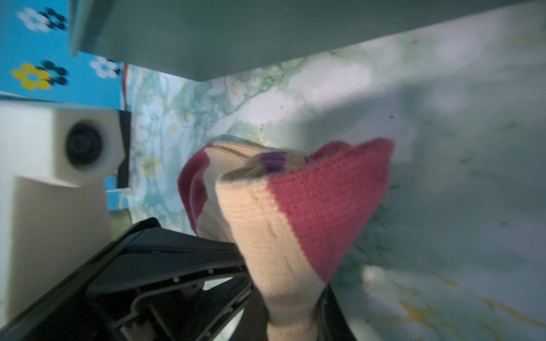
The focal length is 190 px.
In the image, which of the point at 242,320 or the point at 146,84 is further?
the point at 146,84

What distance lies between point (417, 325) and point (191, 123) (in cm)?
22.5

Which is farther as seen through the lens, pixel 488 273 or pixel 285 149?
pixel 285 149

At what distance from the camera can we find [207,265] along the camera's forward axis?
0.096 meters

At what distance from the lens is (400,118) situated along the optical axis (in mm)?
79

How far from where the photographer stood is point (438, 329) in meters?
0.072

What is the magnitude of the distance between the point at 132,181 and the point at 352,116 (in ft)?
1.446

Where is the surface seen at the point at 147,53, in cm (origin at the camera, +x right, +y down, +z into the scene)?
(-8.6, -6.5, 11.6)

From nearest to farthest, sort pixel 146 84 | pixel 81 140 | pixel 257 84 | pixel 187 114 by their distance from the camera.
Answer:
pixel 81 140 → pixel 257 84 → pixel 187 114 → pixel 146 84

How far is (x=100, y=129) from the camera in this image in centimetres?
9.1

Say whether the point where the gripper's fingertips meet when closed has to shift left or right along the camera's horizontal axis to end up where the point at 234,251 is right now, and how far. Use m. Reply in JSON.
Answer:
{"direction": "left", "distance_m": 0.028}

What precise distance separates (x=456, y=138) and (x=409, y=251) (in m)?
0.044

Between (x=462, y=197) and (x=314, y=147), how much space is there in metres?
0.063

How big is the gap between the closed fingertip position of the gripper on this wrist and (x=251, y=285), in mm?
28

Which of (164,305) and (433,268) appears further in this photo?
(164,305)

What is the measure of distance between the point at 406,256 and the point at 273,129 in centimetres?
9.4

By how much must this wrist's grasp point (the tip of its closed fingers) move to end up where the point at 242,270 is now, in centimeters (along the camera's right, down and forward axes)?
(-2.3, 0.2, 0.7)

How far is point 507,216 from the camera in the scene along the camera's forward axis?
0.197 feet

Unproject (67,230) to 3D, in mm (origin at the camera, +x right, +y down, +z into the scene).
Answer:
(-107, 29, 92)

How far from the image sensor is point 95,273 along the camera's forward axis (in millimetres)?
89

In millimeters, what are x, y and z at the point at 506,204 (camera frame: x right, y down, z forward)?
(69, 12, 60)

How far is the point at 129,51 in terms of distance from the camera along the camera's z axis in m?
0.115

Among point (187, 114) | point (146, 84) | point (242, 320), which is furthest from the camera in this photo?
point (146, 84)

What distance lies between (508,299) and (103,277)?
15.7 centimetres

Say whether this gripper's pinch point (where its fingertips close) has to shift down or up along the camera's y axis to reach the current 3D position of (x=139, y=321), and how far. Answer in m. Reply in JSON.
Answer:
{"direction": "down", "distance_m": 0.018}

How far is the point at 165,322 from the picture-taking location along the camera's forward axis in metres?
0.098

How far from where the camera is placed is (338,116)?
9.6cm
